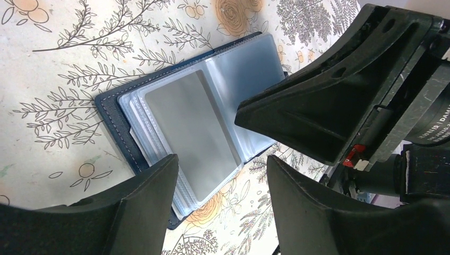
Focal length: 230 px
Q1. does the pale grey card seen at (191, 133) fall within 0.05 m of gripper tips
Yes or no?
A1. Yes

